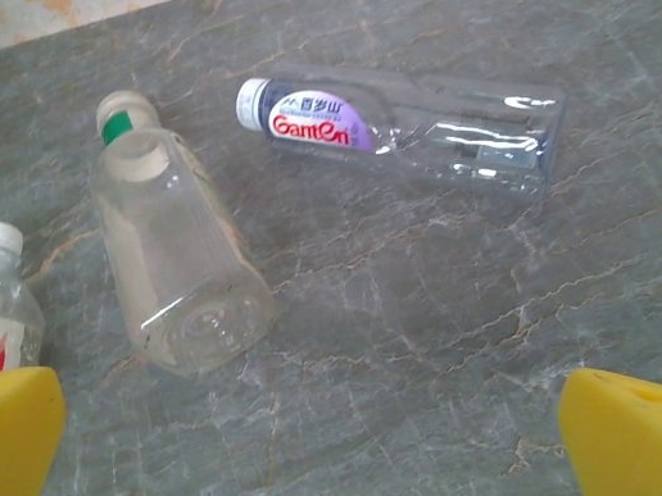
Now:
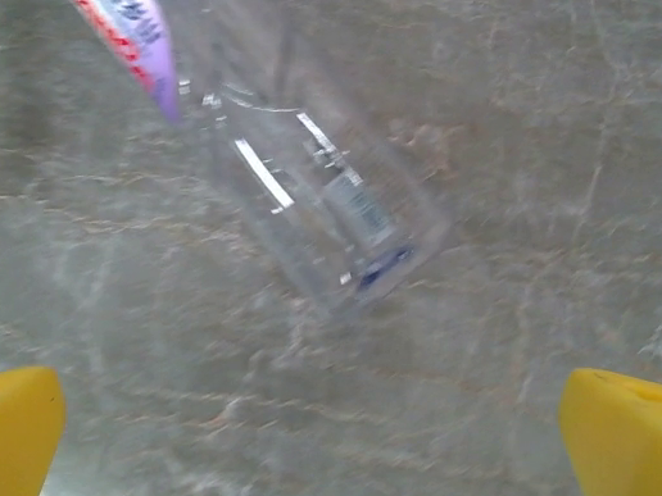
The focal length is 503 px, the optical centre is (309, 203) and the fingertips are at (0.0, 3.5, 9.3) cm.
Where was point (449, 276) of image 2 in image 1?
[596, 154]
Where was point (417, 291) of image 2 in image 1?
[584, 174]
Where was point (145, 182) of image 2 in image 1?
[366, 222]
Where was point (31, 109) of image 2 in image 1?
[273, 229]
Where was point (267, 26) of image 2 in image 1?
[391, 76]
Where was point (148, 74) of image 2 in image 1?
[344, 130]
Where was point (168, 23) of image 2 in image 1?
[342, 97]
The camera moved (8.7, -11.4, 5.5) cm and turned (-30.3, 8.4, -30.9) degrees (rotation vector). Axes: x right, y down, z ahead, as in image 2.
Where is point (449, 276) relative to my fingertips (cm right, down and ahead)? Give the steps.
Match in image 1: (596, 154)
Lens distortion: small
With the camera's turn undone = (596, 154) rotated by (30.3, -8.4, 30.9) degrees = (590, 32)
Disparity in y = 32 - 276 = -244 px
Pixels from centre = 32 - 203 = -171 px
Depth = (focal length * move down - pixels from centre * move ahead) / disparity = (503 * (-11.4) - (-171) * 5.5) / (-244) = (-5734.2 - (-940.5)) / (-244) = -4793.7 / (-244) = 19.6 cm
Right of the camera = (x - centre x) * depth / focal length = (449 - 309) * 19.6 / 503 = 5.5 cm
Down from the camera = (y - centre y) * depth / focal length = (276 - 203) * 19.6 / 503 = 2.8 cm
Offset = (right, down, depth) - fingertips = (5.5, 2.8, 19.6) - (0.0, 3.5, 9.3) = (5.5, -0.7, 10.3) cm
Between the fingers? no
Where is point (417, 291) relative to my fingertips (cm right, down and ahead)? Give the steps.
Match in image 1: (584, 174)
Lens distortion: small
With the camera's turn undone = (584, 174) rotated by (30.3, -8.4, 30.9) degrees = (566, 43)
Disparity in y = 43 - 291 = -248 px
Pixels from centre = 43 - 203 = -160 px
Depth = (focal length * move down - pixels from centre * move ahead) / disparity = (503 * (-11.4) - (-160) * 5.5) / (-248) = (-5734.2 - (-880)) / (-248) = -4854.2 / (-248) = 19.6 cm
Right of the camera = (x - centre x) * depth / focal length = (417 - 309) * 19.6 / 503 = 4.2 cm
Down from the camera = (y - centre y) * depth / focal length = (291 - 203) * 19.6 / 503 = 3.4 cm
Offset = (right, down, depth) - fingertips = (4.2, 3.4, 19.6) - (0.0, 3.5, 9.3) = (4.2, -0.1, 10.3) cm
Between the fingers? no
